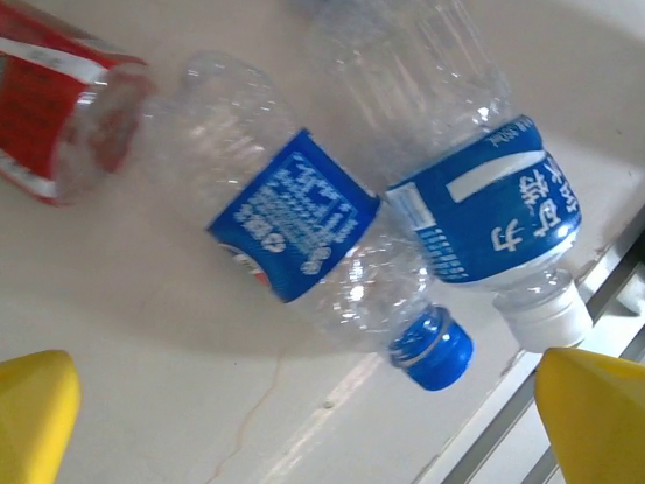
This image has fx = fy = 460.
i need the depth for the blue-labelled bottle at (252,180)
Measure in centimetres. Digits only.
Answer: 15.4
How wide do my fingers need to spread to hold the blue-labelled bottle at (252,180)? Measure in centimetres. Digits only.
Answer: 5.0
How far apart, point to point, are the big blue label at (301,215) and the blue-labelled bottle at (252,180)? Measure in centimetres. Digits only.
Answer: 2.0
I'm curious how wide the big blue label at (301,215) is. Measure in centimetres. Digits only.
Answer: 4.9
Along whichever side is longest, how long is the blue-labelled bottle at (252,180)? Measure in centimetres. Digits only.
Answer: 15.0
